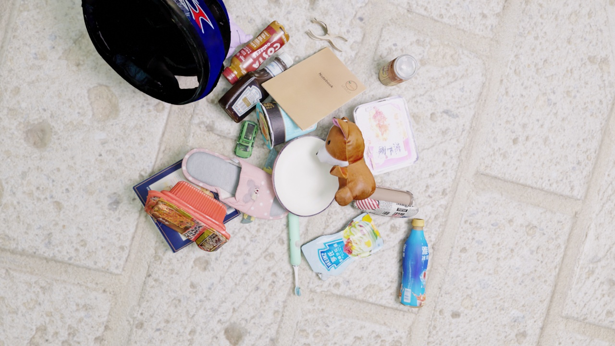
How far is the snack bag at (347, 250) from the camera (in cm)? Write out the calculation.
Edge pixels: (309, 265), (377, 229)
Real size across the view: about 19.1 cm
Apparent size = sqrt((377 - 309)^2 + (265 - 229)^2) = 77 px
Focal length: about 440 px
Distance from the camera = focal length * real size / apparent size = 440 * 19.1 / 77 = 109.1 cm
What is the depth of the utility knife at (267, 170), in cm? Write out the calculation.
Edge pixels: (276, 149), (245, 223)
Real size across the view: about 19.6 cm
Apparent size = sqrt((276 - 245)^2 + (223 - 149)^2) = 80 px
Distance from the camera = focal length * real size / apparent size = 440 * 19.6 / 80 = 107.8 cm
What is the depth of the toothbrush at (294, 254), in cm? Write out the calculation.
Edge pixels: (292, 213), (297, 295)
Real size across the view: about 20.1 cm
Apparent size = sqrt((297 - 292)^2 + (295 - 213)^2) = 82 px
Distance from the camera = focal length * real size / apparent size = 440 * 20.1 / 82 = 107.9 cm
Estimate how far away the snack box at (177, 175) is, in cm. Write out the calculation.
Edge pixels: (149, 176), (191, 244)
Real size across the view: about 18.3 cm
Apparent size = sqrt((191 - 149)^2 + (244 - 176)^2) = 80 px
Distance from the camera = focal length * real size / apparent size = 440 * 18.3 / 80 = 100.7 cm
